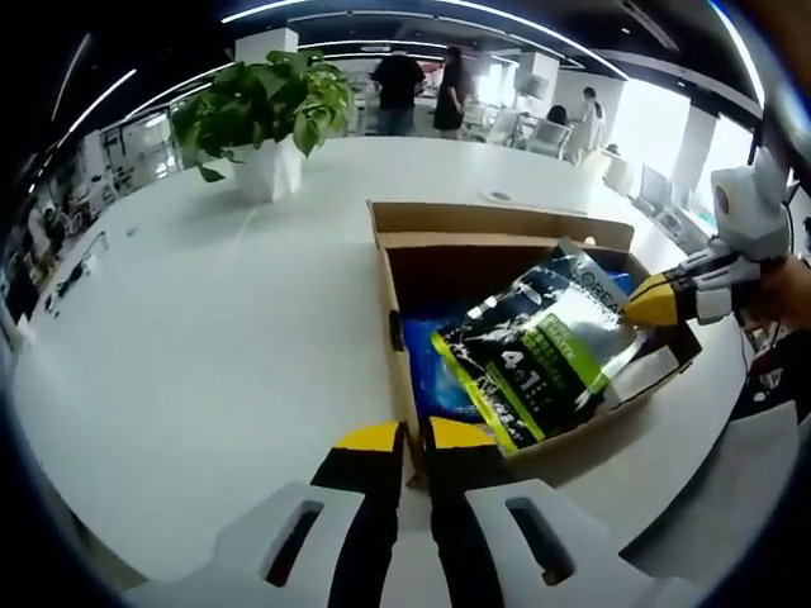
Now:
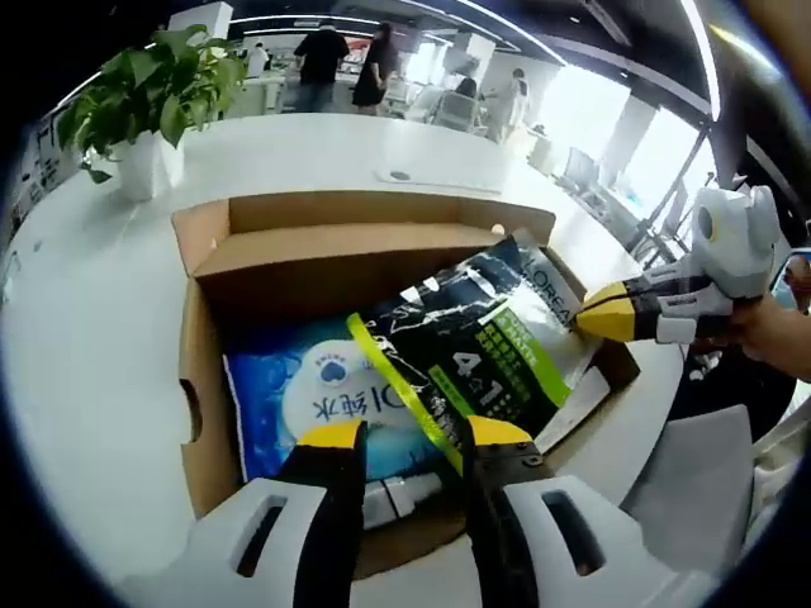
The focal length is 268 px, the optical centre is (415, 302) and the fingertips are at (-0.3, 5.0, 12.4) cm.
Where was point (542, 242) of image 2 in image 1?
[624, 248]
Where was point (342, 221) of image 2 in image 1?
[461, 229]
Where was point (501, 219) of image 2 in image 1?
[591, 232]
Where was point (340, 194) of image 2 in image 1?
[459, 207]
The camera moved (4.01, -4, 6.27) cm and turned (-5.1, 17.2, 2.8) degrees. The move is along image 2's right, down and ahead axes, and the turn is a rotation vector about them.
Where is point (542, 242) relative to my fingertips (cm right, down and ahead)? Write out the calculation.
Same point in image 1: (624, 248)
Lens distortion: too large to triangulate
Depth: about 25.1 cm
Right of the camera: about 13.2 cm
Down from the camera: about -6.2 cm
From the fingertips = (right, down, depth) - fingertips = (13.2, -6.2, 25.1) - (-0.3, 5.0, 12.4) = (13.5, -11.2, 12.7) cm
Between the fingers? no
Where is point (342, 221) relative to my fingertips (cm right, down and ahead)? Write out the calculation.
Same point in image 1: (461, 229)
Lens distortion: too large to triangulate
Depth: about 28.6 cm
Right of the camera: about -8.2 cm
Down from the camera: about -9.2 cm
From the fingertips = (right, down, depth) - fingertips = (-8.2, -9.2, 28.6) - (-0.3, 5.0, 12.4) = (-7.9, -14.2, 16.2) cm
Between the fingers? no
